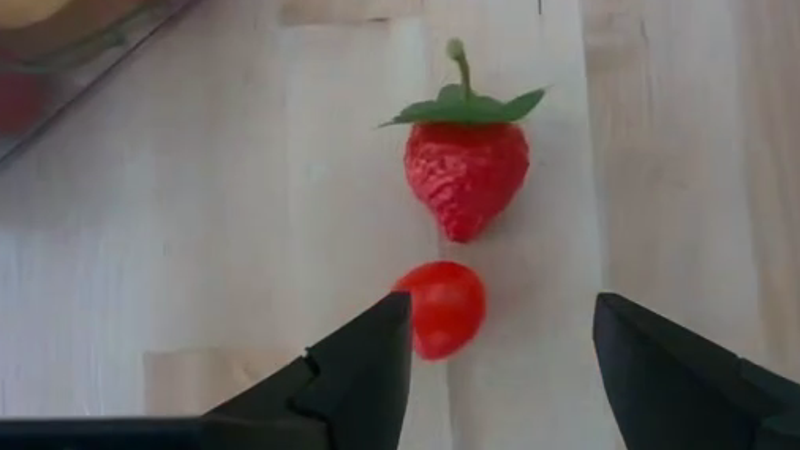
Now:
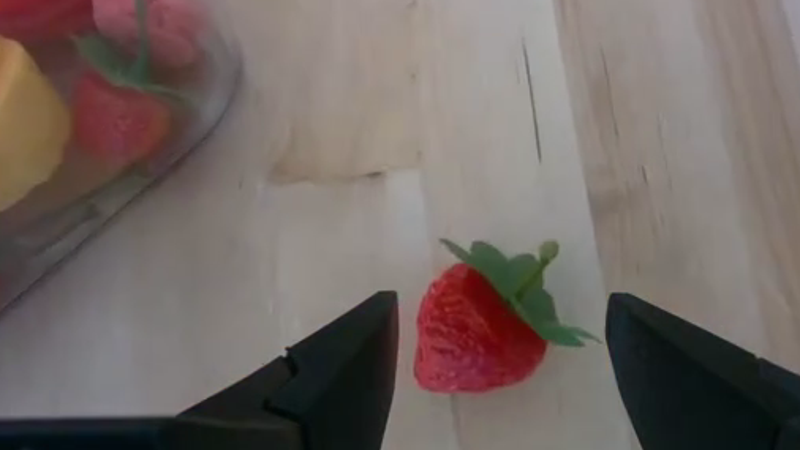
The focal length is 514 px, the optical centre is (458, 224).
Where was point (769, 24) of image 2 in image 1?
out of view
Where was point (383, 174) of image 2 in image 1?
[388, 20]
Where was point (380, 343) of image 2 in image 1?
on the gripper
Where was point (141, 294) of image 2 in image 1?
[162, 119]
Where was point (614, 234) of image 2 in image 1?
[607, 90]
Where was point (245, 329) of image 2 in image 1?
[254, 155]
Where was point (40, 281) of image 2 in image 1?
[74, 102]
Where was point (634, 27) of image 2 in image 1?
out of view
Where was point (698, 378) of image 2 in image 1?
on the gripper
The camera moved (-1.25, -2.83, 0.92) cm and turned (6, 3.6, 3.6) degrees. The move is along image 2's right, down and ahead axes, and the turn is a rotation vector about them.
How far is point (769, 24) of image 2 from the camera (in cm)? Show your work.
Same point in image 1: out of view, so can't triangulate
Estimated depth: about 15.7 cm
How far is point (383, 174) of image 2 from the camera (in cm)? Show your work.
Same point in image 1: (388, 20)
Lens distortion: small
Corrected for the turn = (388, 20) rotated by (-6, -3.6, -3.6) degrees = (347, 84)
Shift in y = 84 - 174 = -90 px
Pixels from centre = 84 - 224 = -140 px
Depth = (focal length * move down - pixels from centre * move ahead) / shift = (514 * (-2.83) - (-140) * 0.92) / (-90) = (-1454.62 - (-128.8)) / (-90) = -1325.82 / (-90) = 14.7 cm
